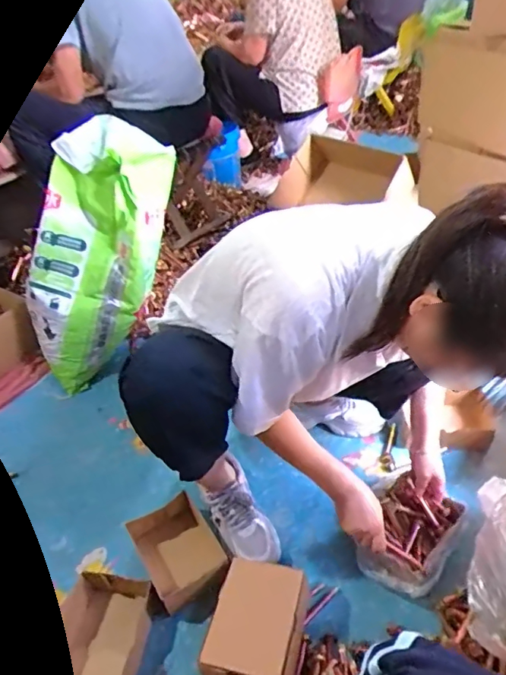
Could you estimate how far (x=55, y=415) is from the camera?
1190 millimetres

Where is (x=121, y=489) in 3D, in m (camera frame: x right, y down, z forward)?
(-0.268, 0.309, 1.011)

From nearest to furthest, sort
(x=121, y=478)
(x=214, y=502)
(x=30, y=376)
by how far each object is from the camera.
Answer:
(x=214, y=502) < (x=121, y=478) < (x=30, y=376)

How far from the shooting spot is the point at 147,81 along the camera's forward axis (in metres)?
1.27

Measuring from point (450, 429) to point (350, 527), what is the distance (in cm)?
38.5

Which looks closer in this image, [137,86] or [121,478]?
[121,478]

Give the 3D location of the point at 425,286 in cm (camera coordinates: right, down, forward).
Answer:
(20.0, -5.9, 57.3)

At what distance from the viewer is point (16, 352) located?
1.27 meters

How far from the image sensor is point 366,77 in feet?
6.80

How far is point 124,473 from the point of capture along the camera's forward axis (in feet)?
3.42

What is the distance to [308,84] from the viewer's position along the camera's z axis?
1736mm

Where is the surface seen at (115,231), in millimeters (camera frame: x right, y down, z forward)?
(-331, -254, 1190)

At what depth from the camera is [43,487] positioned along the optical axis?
40.06 inches

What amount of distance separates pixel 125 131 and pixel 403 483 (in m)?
0.99

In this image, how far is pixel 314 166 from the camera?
1687 millimetres

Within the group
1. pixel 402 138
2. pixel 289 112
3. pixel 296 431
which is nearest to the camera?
pixel 296 431

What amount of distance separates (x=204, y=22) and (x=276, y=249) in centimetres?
223.4

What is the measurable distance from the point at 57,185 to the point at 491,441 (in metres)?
1.13

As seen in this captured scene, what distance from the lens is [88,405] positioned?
1.21 meters

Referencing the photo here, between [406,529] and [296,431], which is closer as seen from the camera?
[296,431]

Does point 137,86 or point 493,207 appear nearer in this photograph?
point 493,207

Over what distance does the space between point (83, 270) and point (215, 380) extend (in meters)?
0.63

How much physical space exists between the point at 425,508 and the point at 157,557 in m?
0.48
